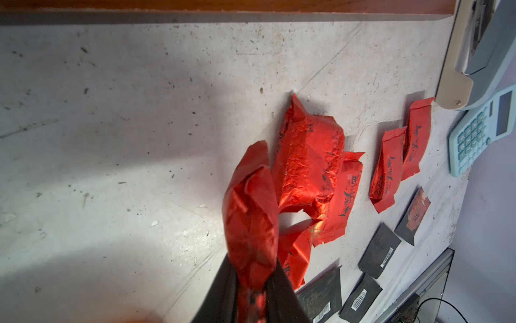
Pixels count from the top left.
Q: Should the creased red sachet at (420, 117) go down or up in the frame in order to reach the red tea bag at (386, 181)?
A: Down.
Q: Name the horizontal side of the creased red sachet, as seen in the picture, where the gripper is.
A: Left.
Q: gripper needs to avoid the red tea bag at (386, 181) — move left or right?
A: Left.
